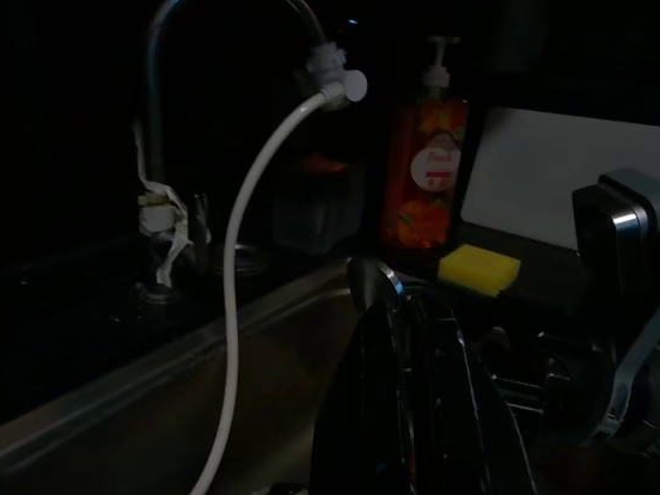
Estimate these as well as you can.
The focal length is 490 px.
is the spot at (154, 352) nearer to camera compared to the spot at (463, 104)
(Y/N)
Y

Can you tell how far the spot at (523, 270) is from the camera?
About 62.7 cm

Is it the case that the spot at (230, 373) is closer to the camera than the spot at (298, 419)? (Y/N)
Y

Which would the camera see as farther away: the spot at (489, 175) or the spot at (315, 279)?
The spot at (489, 175)

